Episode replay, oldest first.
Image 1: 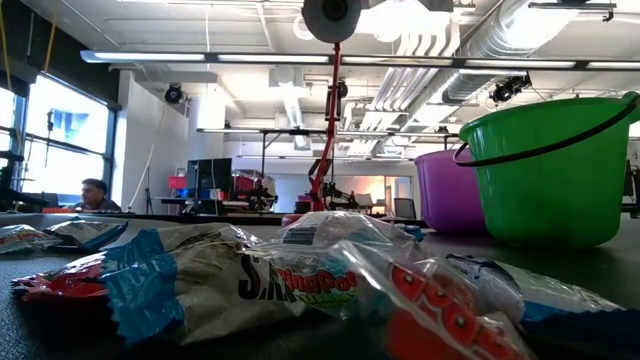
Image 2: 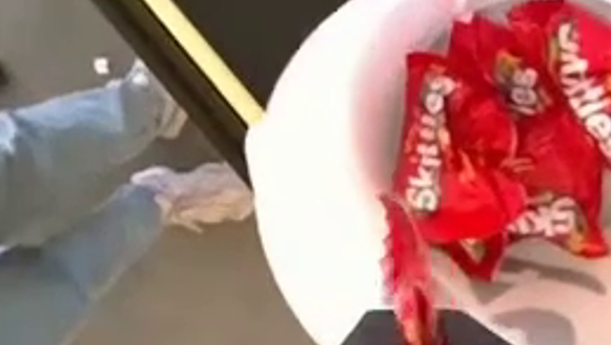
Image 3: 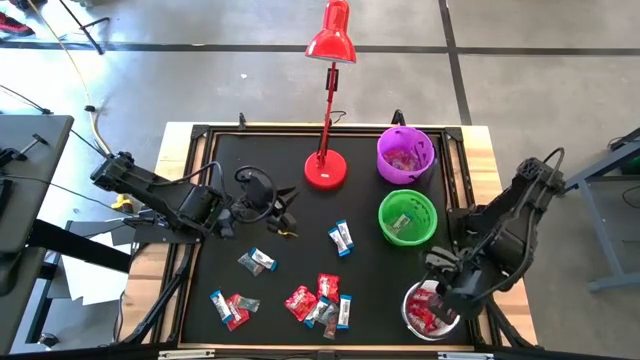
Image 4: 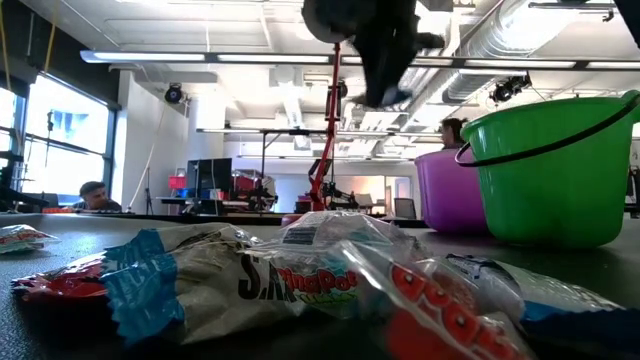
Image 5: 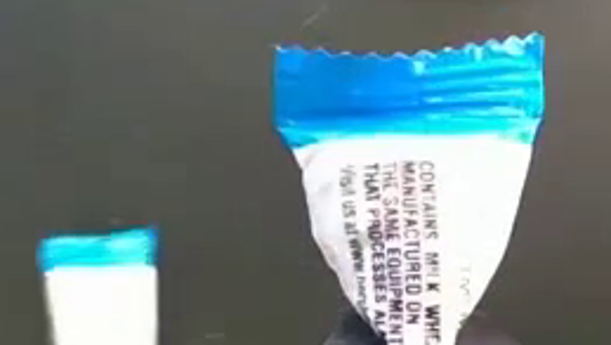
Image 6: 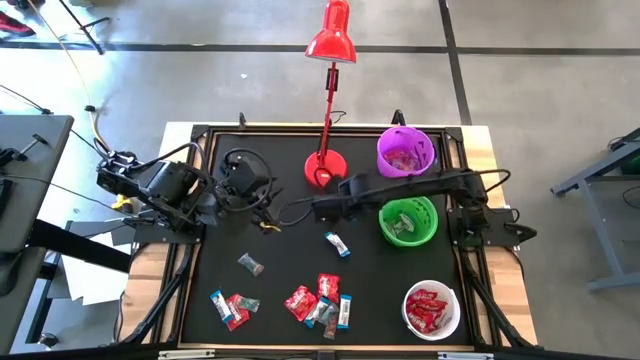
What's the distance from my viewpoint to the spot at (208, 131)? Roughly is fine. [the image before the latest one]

265 millimeters

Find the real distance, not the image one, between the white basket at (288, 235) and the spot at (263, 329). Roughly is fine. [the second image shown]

1280 millimeters

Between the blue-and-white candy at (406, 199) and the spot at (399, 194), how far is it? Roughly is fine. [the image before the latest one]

1 millimeter

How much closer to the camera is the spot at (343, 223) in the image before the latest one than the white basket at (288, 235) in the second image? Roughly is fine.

165 millimeters

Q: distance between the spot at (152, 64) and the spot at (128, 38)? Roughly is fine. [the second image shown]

17 millimeters

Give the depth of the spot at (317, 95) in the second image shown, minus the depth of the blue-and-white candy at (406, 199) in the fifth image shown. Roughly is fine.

167 millimeters

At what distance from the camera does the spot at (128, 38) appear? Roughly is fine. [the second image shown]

385 millimeters

